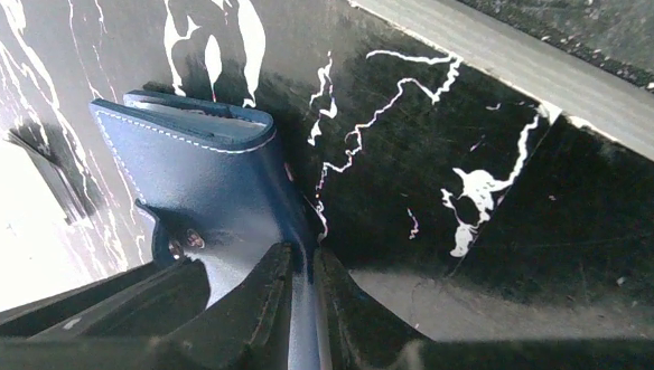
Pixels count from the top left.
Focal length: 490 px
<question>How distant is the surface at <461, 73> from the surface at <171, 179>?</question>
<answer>9.8 cm</answer>
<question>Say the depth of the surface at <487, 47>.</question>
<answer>8.4 cm</answer>
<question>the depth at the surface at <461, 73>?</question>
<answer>8.5 cm</answer>
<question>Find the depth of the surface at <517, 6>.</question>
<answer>8.3 cm</answer>
